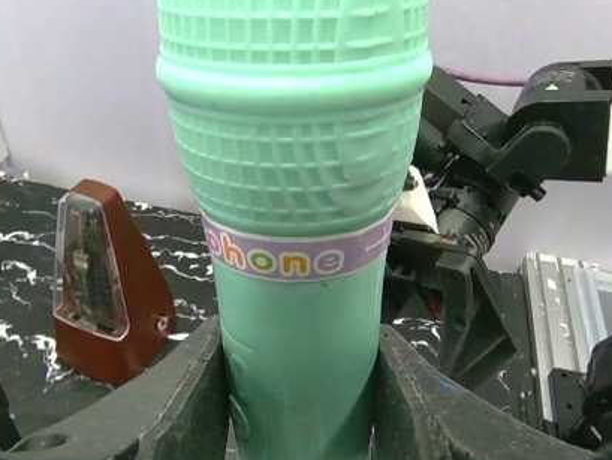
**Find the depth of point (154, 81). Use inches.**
29 inches

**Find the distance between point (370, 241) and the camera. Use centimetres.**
10 centimetres

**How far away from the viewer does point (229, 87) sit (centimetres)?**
8 centimetres

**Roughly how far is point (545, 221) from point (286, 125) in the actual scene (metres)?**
0.75 metres

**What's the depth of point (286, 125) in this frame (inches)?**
3 inches

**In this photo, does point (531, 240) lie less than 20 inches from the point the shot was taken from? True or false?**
false

